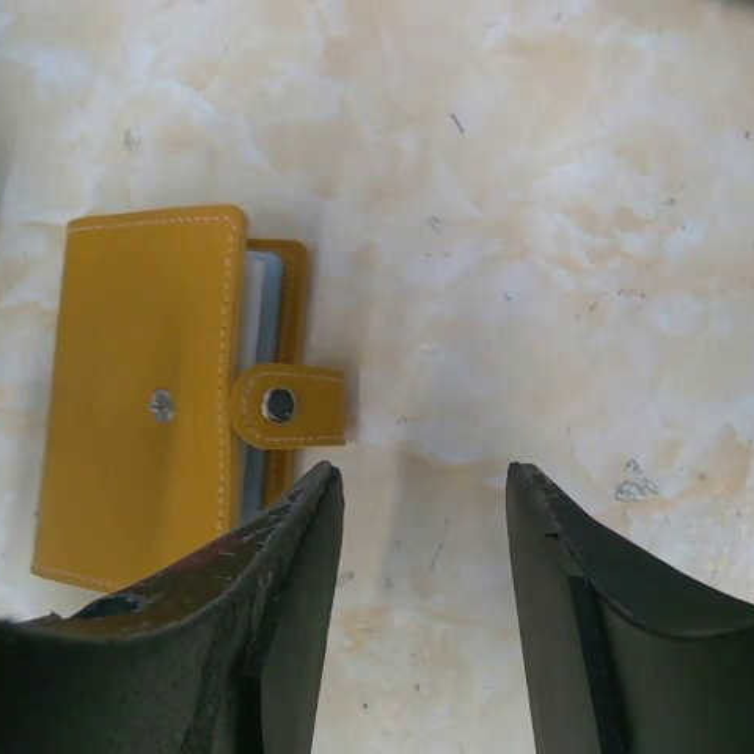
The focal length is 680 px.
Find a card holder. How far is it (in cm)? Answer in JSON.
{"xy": [154, 417], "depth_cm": 17.6}
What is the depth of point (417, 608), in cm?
19.6
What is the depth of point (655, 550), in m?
0.189
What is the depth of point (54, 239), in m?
0.219
